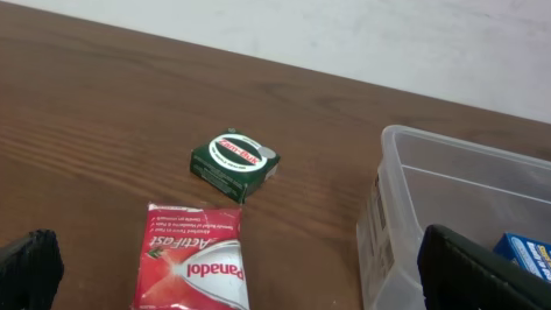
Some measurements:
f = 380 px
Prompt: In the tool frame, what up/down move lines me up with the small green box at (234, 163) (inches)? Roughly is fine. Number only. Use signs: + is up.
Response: -5

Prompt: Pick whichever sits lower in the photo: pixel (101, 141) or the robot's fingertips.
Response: the robot's fingertips

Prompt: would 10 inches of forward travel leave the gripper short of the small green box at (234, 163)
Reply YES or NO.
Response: NO

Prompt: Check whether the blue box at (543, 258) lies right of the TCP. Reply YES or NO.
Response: YES

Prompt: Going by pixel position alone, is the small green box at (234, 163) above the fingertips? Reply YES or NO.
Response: YES

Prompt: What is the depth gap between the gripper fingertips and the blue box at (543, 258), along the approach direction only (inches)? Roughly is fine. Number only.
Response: 6

